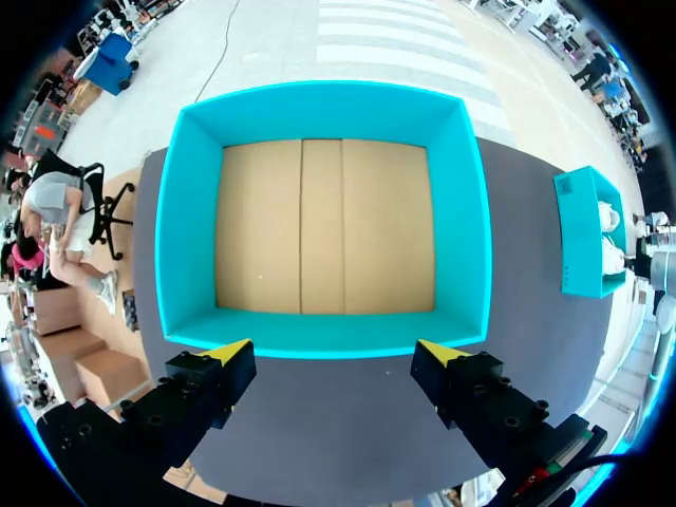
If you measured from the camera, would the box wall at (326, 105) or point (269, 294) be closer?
The nearer to the camera, of the box wall at (326, 105) and point (269, 294), is the box wall at (326, 105).
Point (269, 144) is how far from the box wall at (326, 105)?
The direct distance between the box wall at (326, 105) and point (269, 144) works out to 13.2 cm.
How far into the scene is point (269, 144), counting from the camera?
The camera is separated from point (269, 144) by 32.9 cm.
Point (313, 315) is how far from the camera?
Seen from the camera, point (313, 315) lies at a depth of 32.8 cm.
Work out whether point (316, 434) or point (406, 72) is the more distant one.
From the camera's viewpoint, the farther of point (316, 434) and point (406, 72) is point (406, 72).
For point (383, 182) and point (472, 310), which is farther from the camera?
Given point (383, 182) and point (472, 310), the farther one from the lens is point (383, 182).
